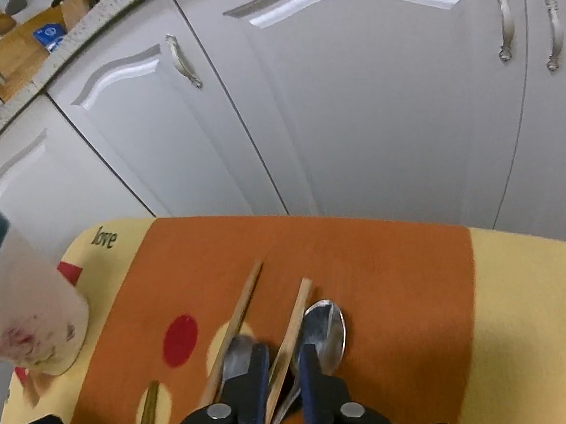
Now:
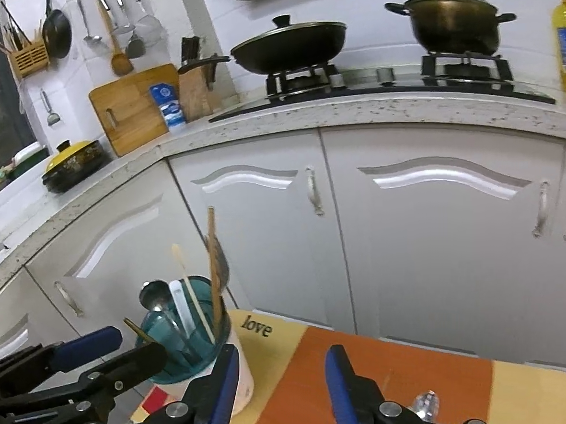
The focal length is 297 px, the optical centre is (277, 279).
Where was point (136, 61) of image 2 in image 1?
[19, 15]
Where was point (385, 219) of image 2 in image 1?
[280, 67]
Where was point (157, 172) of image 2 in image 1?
[36, 108]
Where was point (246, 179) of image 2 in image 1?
[115, 78]
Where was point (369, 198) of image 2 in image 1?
[251, 46]
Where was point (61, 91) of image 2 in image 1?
out of view
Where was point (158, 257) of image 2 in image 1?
[55, 196]
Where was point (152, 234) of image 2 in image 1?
[43, 174]
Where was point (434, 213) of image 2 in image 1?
[344, 42]
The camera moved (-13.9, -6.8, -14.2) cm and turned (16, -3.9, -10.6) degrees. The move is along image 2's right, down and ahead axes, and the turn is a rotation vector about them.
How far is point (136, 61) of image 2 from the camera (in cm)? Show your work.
Same point in image 1: (19, 15)
Lens distortion: too large to triangulate
Depth by eye ≈ 80.9 cm
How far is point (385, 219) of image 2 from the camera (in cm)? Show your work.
Same point in image 1: (280, 67)
Lens distortion: too large to triangulate
Depth by eye ≈ 55.1 cm
